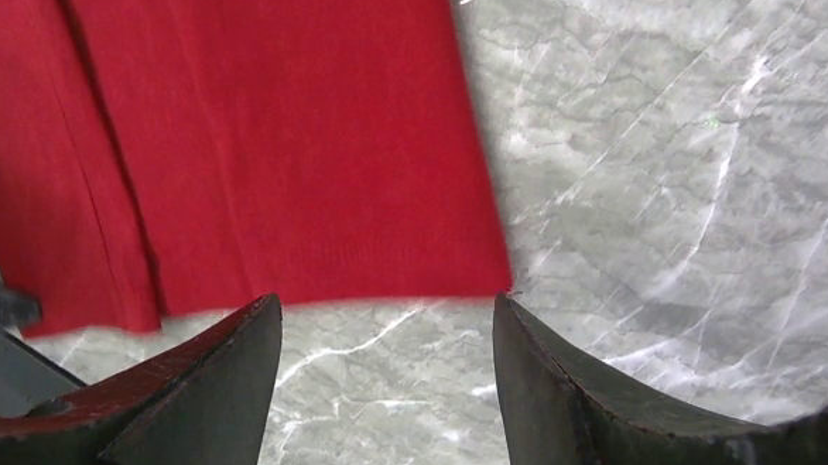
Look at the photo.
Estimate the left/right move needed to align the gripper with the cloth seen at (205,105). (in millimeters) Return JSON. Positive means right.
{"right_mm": -77}
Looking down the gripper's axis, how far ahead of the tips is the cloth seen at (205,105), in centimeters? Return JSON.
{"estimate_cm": 10.7}
